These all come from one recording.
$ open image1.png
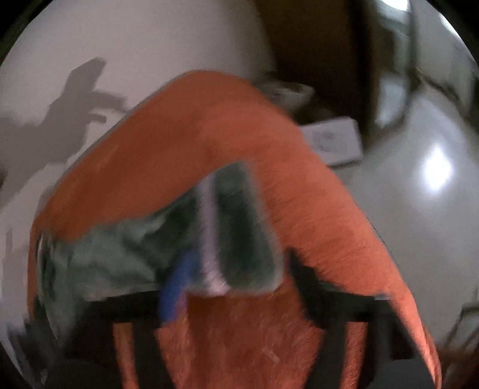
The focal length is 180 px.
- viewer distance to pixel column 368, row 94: 16.2 in
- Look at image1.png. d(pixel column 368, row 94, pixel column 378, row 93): 1.5 in
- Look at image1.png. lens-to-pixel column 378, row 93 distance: 14.9 in
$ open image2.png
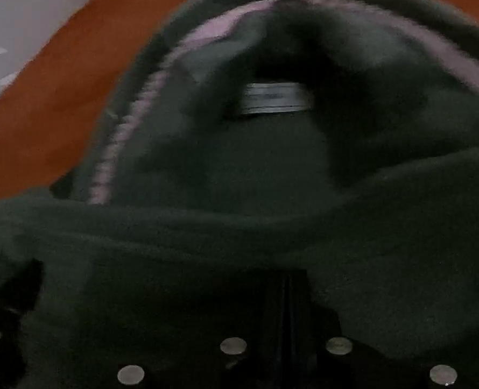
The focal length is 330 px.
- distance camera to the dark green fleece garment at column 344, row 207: 5.1 in
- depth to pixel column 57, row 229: 6.3 in
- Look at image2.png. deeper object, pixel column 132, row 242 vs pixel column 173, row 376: pixel column 132, row 242
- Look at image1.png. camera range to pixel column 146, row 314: 2.4 in
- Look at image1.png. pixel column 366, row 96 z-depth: 16.9 in
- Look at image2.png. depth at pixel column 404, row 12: 5.9 in
